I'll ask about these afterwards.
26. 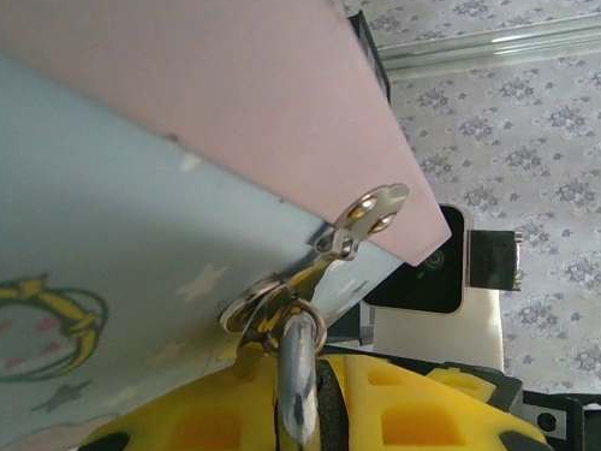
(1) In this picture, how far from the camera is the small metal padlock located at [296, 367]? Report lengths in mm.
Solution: 64
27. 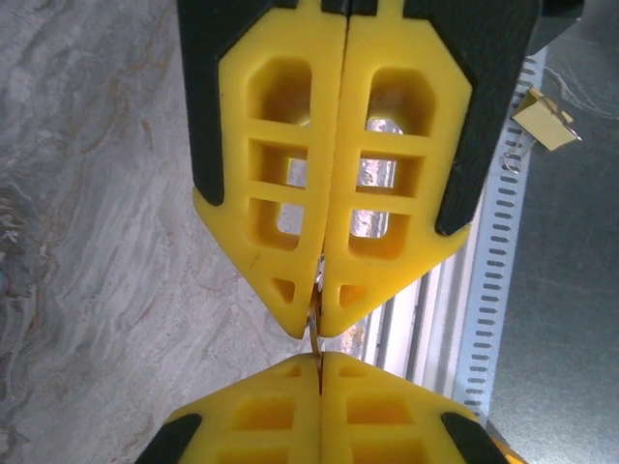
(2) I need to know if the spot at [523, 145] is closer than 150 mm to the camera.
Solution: no
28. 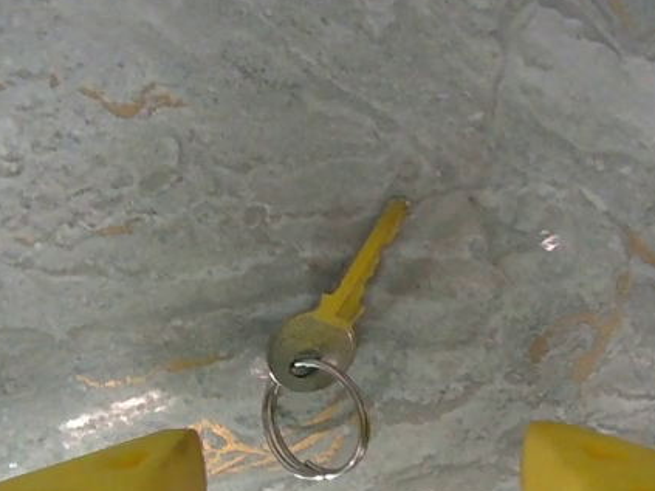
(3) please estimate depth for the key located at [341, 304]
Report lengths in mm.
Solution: 106
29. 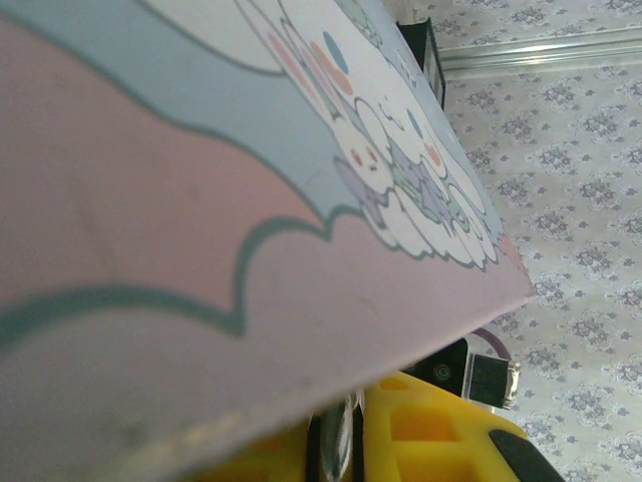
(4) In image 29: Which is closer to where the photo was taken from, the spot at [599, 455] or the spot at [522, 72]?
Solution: spot at [599, 455]
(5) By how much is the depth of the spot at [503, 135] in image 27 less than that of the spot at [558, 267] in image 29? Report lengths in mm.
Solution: 323
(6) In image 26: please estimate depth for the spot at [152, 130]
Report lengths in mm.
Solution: 45
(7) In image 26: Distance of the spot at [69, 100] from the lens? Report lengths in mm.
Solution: 39
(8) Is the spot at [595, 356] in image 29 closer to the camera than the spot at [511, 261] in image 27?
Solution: no
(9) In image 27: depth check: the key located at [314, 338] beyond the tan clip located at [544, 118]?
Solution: no
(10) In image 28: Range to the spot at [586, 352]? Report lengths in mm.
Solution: 112
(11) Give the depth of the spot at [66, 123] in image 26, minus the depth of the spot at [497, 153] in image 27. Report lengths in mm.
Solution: -298
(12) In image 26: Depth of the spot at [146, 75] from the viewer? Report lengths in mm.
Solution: 41
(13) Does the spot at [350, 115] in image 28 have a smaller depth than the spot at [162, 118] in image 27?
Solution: yes
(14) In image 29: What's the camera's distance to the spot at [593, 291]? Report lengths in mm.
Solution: 637
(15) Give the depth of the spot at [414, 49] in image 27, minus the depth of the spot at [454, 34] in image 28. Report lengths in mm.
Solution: -42
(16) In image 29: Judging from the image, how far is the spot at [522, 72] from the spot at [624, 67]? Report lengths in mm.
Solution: 157
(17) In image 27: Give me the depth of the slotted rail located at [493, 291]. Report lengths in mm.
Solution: 345
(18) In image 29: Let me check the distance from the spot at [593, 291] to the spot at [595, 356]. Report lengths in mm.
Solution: 104
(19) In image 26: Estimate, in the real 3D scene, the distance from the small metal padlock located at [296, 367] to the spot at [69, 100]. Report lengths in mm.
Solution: 43
